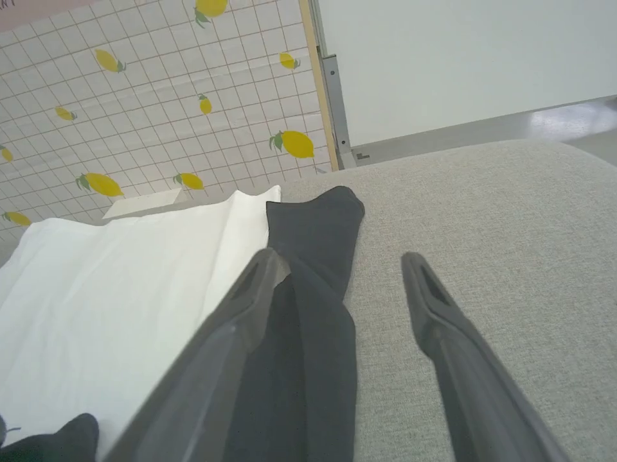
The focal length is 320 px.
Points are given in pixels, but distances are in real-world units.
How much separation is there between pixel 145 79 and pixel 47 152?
1.214ft

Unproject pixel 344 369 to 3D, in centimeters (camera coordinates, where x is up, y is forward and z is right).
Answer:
(-8.5, 19.2, 2.2)

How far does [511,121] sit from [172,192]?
115.9 cm

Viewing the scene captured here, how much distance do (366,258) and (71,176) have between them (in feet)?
3.232

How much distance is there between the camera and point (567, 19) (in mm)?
816

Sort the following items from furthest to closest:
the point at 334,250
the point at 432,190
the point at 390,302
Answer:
the point at 432,190, the point at 334,250, the point at 390,302

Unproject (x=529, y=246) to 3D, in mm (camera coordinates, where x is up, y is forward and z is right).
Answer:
(-13, 252, 185)

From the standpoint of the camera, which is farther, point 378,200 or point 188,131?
point 188,131

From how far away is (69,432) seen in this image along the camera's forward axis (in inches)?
7.81

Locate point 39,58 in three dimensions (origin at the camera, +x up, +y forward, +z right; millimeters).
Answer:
(395, 723, -612)

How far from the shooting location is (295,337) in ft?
0.718

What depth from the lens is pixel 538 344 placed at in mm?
193

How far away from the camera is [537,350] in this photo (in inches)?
7.52

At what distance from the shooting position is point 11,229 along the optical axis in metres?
1.037

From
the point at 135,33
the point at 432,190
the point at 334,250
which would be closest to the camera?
the point at 334,250

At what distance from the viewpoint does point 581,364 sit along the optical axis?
17.9cm

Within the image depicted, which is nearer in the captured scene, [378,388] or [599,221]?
[378,388]

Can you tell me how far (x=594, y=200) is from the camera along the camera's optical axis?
27.9 cm

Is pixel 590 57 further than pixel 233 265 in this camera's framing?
Yes

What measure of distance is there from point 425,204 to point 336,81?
28.14 inches

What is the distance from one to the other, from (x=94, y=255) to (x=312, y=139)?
0.613 meters

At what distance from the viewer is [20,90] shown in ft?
2.515

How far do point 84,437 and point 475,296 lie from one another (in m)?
0.274
